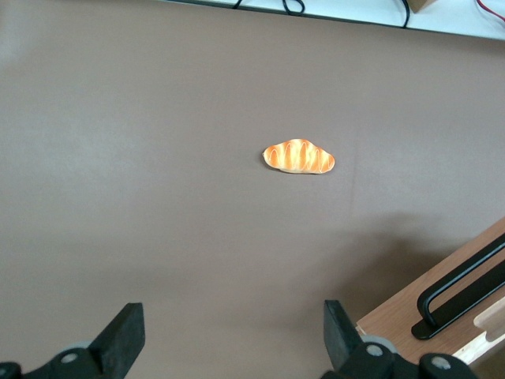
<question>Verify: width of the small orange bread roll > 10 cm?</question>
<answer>no</answer>
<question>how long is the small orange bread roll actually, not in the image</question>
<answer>12.9 cm</answer>
